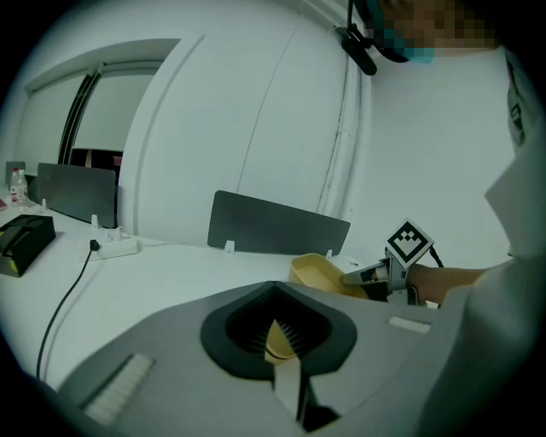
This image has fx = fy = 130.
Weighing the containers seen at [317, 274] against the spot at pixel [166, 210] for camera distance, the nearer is the containers seen at [317, 274].
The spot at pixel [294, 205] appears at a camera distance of 74.0cm.
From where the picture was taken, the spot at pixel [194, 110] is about 42.2cm away.
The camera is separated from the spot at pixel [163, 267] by 31.5cm.
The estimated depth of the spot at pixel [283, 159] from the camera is 64.5cm.
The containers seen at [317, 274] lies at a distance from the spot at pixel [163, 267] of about 45.6cm.
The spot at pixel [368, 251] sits 77.1cm from the camera.
